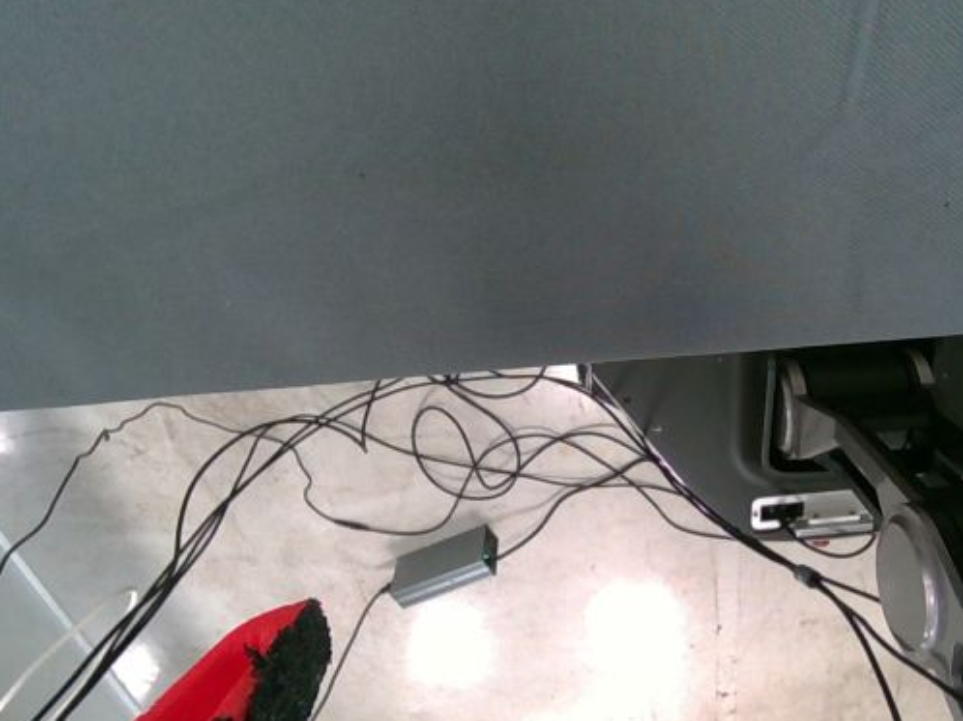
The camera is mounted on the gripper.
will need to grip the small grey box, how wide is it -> 0.1 m
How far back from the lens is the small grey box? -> 1.4 m
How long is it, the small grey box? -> 0.2 m
